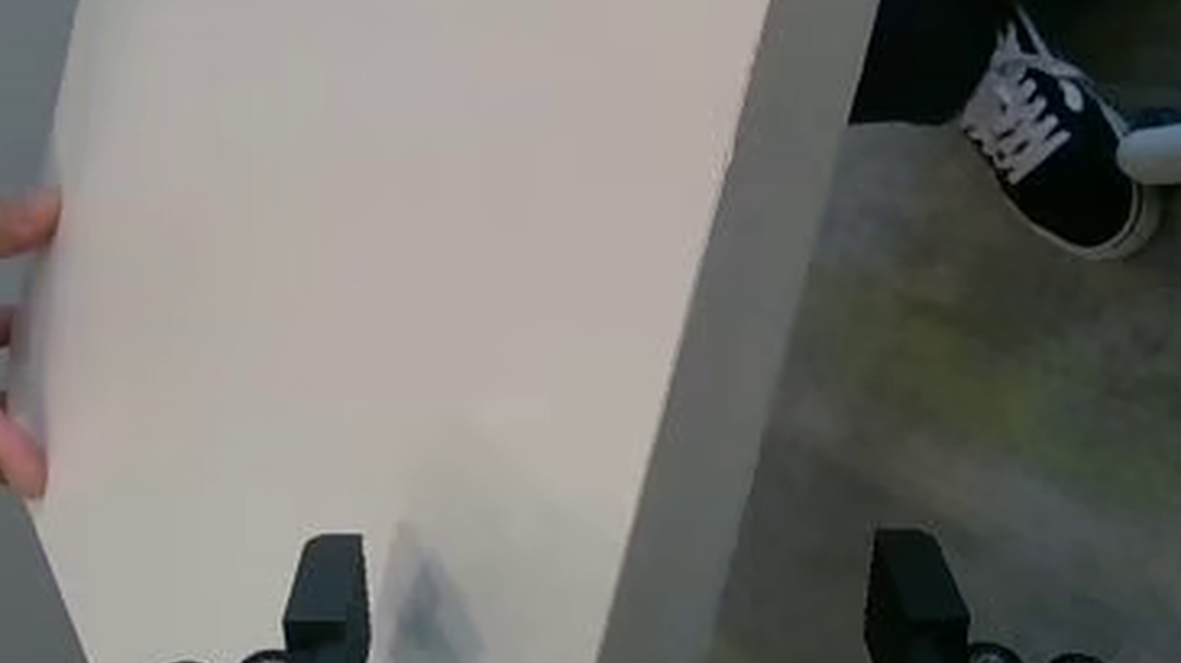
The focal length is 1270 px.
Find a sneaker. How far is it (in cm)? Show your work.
Location: (1040, 121)
Opposite edges: (990, 64), (1134, 251)
Size in the image = sqrt((1134 - 990)^2 + (251 - 64)^2) = 236 px
True size: about 17.4 cm
Depth = focal length * true size / size in the image = 1270 * 17.4 / 236 = 93.6 cm
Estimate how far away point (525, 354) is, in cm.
16.4
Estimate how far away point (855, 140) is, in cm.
119.7
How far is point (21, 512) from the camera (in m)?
1.417
